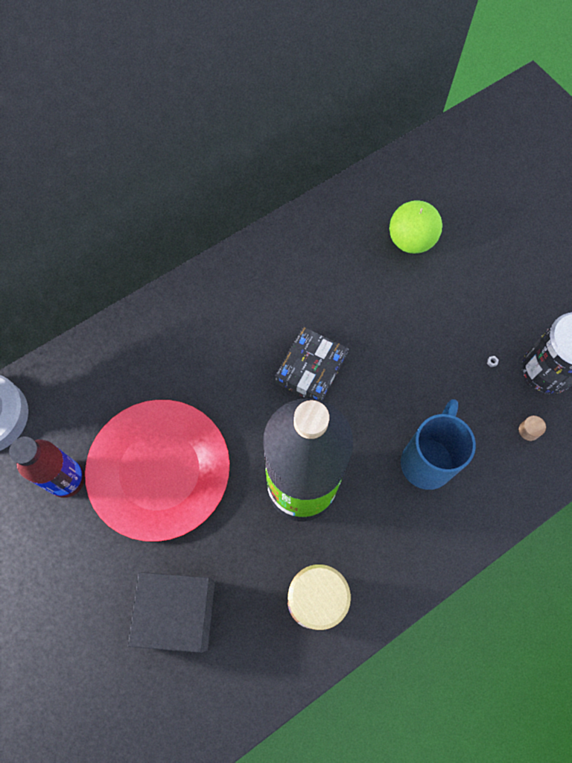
Now find how far the box located at (x=310, y=365) is from the mug located at (x=439, y=448).
Answer: Approximately 20.4 centimetres.
Tell me the distance from the viewpoint to the box located at (x=310, y=365).
Answer: The box located at (x=310, y=365) sits about 88.8 centimetres away.
How far is the bottle located at (x=47, y=466) from where the picture was taken?
Answer: About 74.6 centimetres from the camera.
Give me the range from the camera to the spot at (x=389, y=469).
Answer: Roughly 86.9 centimetres from the viewpoint.
I'm trying to tell which is farther from the camera, the spot at (x=527, y=634) or the spot at (x=150, y=486).
Answer: Farther: the spot at (x=527, y=634)
Could you tell me how far apart the bottle located at (x=47, y=466) and the spot at (x=389, y=469) really are?
Answer: The distance is about 42.7 centimetres.
Quick one: depth of the mug located at (x=439, y=448)?
Answer: The mug located at (x=439, y=448) sits about 87.5 centimetres away.
